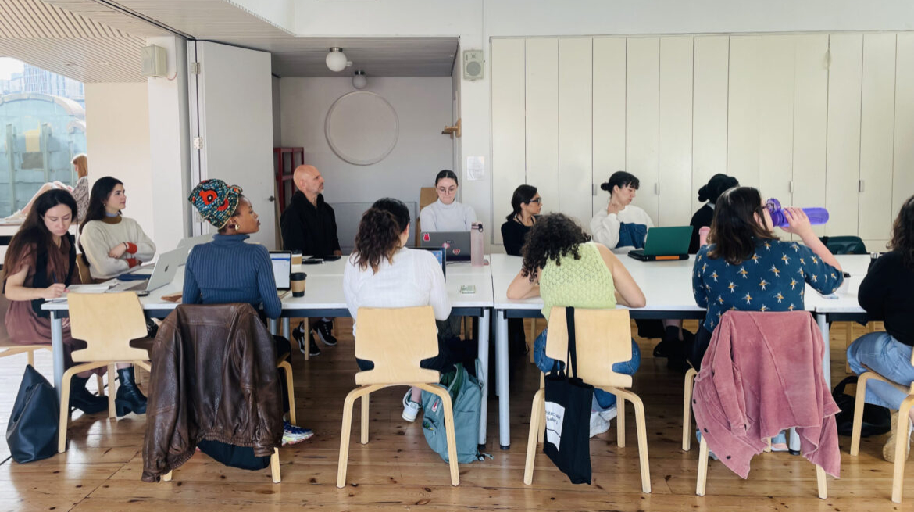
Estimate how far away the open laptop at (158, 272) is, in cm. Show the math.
Endpoints: (131, 291), (189, 249)
Physical span ≈ 36.7 cm
Span in the image = √((189 - 131)² + (291 - 249)²) = 72 px
Focal length ≈ 710 px
Distance = focal length × physical span / span in the image = 710 × 36.7 / 72 = 361.9 cm
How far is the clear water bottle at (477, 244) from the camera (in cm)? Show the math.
Endpoints: (477, 221), (477, 266)
Physical span ≈ 28.3 cm
Span in the image = 266 - 221 = 45 px
Distance = focal length × physical span / span in the image = 710 × 28.3 / 45 = 446.5 cm
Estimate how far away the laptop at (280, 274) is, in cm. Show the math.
Endpoints: (280, 251), (280, 291)
Physical span ≈ 20.2 cm
Span in the image = 291 - 251 = 40 px
Distance = focal length × physical span / span in the image = 710 × 20.2 / 40 = 358.6 cm
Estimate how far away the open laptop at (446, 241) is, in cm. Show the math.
Endpoints: (419, 245), (471, 245)
Physical span ≈ 33.6 cm
Span in the image = 471 - 419 = 52 px
Distance = focal length × physical span / span in the image = 710 × 33.6 / 52 = 458.8 cm
